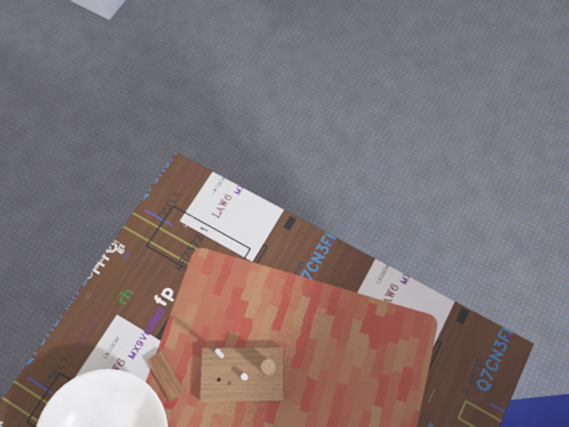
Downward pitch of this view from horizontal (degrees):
70 deg
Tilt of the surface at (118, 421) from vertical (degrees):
90 deg
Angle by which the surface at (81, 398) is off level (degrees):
43 deg
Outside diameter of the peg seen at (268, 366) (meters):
0.020 m
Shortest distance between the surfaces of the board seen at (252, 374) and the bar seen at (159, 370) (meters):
0.024 m
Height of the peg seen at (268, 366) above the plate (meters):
0.041 m
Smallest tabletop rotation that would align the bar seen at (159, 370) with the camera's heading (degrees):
34 deg
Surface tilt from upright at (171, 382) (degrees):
89 deg
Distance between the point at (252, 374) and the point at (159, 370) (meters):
0.140 m
